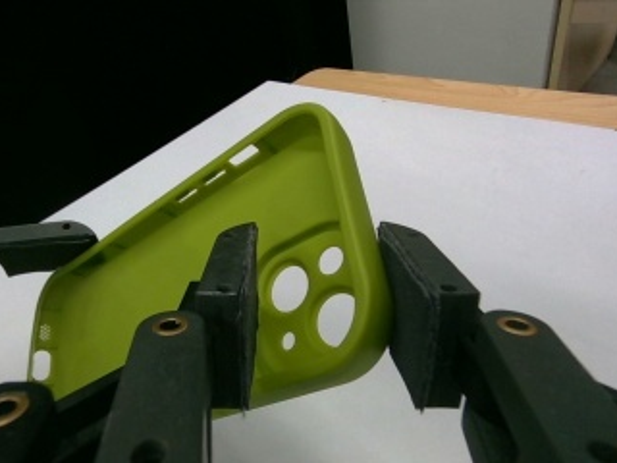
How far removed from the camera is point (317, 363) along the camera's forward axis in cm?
8.5

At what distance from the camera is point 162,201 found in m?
0.148

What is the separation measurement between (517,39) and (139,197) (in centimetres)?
133.5

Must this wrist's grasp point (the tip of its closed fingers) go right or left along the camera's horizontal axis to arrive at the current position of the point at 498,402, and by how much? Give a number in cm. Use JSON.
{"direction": "right", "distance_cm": 2.5}

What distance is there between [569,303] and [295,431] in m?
0.162

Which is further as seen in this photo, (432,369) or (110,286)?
(110,286)

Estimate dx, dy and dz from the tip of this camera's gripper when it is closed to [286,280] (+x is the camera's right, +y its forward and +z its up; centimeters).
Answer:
(-1.7, 17.9, -2.8)

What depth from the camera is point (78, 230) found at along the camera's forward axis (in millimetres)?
165

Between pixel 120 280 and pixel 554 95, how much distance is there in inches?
17.82

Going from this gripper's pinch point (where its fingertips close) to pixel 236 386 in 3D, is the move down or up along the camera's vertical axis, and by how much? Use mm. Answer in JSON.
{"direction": "down", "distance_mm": 21}

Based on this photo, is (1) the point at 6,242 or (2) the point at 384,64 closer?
(1) the point at 6,242

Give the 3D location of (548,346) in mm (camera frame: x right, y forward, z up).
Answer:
(35, 63, -17)

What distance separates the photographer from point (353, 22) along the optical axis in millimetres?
1646

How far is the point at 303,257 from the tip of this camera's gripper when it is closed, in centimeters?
0.3

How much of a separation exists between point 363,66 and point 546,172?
1.576m

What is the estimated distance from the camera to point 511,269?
0.855 ft

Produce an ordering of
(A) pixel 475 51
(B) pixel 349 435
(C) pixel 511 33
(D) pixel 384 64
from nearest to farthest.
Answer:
(B) pixel 349 435 → (C) pixel 511 33 → (A) pixel 475 51 → (D) pixel 384 64

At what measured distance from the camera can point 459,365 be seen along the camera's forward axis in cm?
7.3

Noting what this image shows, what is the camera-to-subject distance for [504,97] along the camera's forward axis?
456 mm

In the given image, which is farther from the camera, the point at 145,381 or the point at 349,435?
the point at 349,435

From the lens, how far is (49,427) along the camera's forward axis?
5.3 cm

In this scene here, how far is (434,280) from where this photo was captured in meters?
0.073

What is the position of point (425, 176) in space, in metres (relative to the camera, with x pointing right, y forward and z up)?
(0.094, 0.348, 0.045)

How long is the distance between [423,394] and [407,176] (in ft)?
0.963

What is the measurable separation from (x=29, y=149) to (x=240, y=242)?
1.068m

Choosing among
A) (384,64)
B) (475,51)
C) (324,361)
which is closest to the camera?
(324,361)

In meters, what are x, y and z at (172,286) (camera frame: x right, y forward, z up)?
(-0.048, 0.143, -0.019)
